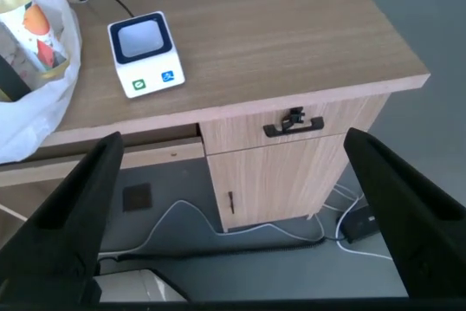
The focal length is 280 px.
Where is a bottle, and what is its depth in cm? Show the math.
Location: (17, 12)
Opposite edges: (17, 40), (46, 17)
Span in the image = √((46 − 17)² + (40 − 17)²) = 37 px
Real span ≈ 5.5 cm
Depth = focal length × real span / span in the image = 280 × 5.5 / 37 = 41.6 cm
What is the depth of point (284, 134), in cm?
50.0
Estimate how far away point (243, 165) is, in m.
0.611
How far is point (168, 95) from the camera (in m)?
0.450
